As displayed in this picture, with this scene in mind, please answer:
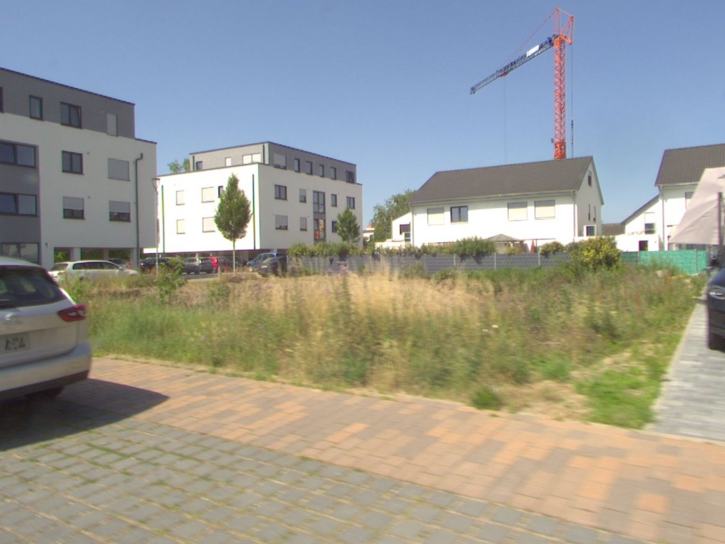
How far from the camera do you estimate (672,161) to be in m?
41.2

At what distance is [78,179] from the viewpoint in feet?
120

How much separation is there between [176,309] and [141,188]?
33664 mm

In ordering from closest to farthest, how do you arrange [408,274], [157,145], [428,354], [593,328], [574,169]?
[428,354] < [593,328] < [408,274] < [157,145] < [574,169]

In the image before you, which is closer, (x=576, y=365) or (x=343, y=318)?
(x=343, y=318)

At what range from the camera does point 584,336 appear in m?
7.57

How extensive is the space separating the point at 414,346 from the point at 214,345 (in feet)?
9.23

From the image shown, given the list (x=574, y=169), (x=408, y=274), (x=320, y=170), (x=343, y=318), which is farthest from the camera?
(x=320, y=170)

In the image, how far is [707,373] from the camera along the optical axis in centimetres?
634

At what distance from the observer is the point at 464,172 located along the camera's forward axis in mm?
51798

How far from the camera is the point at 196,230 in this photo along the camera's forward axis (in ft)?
185

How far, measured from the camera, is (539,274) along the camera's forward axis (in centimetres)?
2947

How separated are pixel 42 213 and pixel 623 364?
119 feet

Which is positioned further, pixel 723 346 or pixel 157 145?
pixel 157 145

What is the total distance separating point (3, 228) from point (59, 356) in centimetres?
3342

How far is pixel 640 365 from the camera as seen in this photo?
22.4 feet

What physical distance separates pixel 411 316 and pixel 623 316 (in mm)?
6010

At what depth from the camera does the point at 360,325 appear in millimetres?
6689

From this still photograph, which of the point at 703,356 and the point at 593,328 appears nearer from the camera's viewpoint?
the point at 703,356

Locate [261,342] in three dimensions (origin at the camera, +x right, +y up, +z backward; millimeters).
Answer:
(-1351, -899, -7500)

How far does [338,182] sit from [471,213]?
73.9ft

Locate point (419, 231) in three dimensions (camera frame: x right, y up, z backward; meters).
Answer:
(5.02, 3.41, -48.19)

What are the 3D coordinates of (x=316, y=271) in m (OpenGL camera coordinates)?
(-3.10, 0.05, -37.90)
